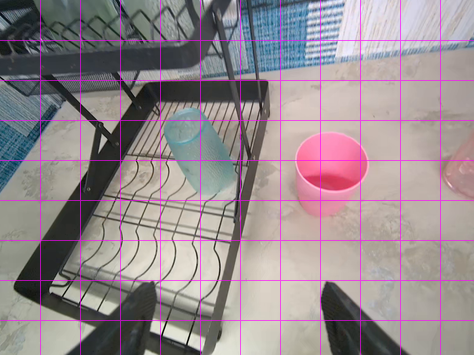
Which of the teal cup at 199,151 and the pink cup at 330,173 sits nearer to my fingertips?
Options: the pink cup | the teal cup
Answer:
the teal cup
